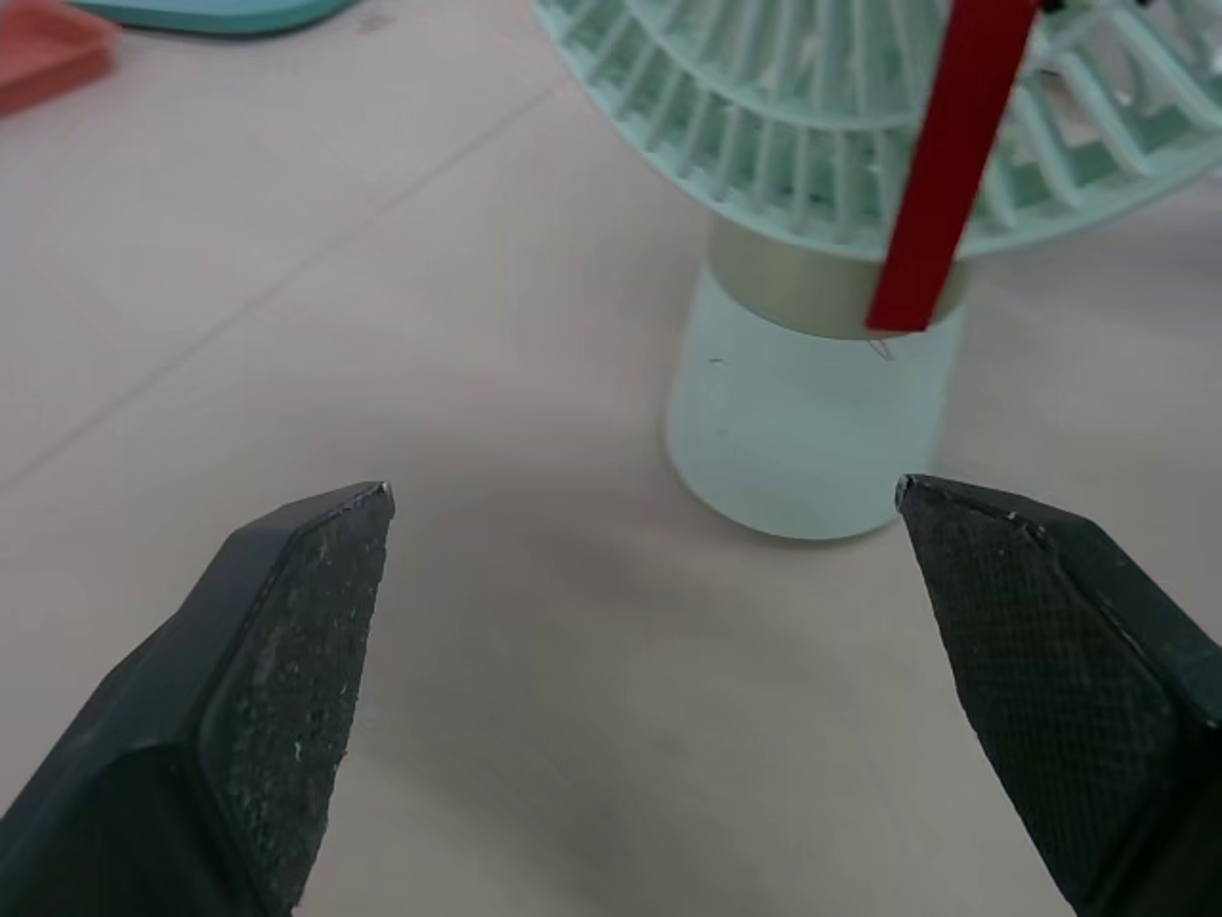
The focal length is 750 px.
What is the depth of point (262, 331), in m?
0.275
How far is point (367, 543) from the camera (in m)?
0.090
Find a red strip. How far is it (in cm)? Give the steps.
Location: (949, 161)
Edges: (913, 151), (982, 174)
Apparent size = sqrt((982 - 913)^2 + (174 - 151)^2) = 73 px
Actual size: about 1.1 cm
Depth = focal length * actual size / apparent size = 750 * 1.1 / 73 = 11.3 cm
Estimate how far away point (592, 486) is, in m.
0.221
